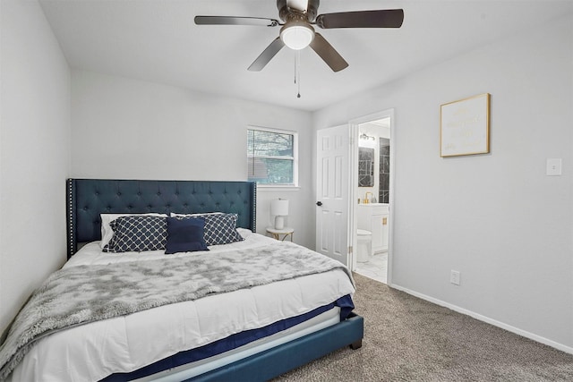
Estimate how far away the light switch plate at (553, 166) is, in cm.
210.0
